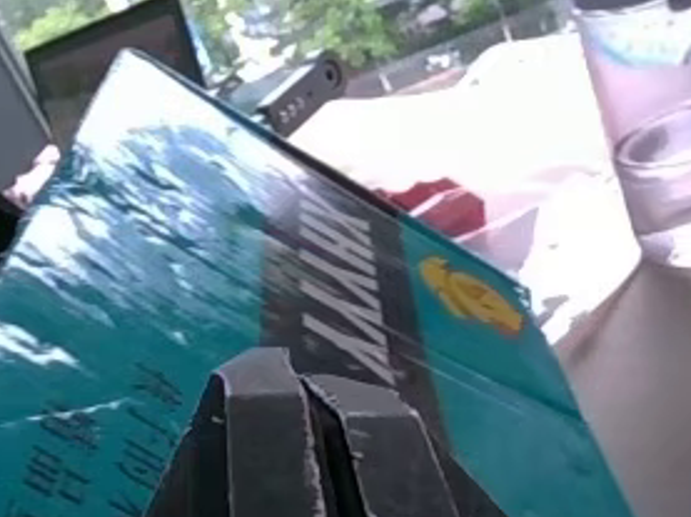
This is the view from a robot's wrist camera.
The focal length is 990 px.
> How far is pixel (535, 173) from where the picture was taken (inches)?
22.1
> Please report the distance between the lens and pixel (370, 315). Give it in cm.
20.4
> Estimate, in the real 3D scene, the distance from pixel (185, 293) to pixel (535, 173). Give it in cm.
41.7
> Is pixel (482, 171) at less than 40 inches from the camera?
Yes
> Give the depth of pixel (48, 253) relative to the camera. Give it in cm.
15.7
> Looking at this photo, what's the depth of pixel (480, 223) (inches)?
20.4
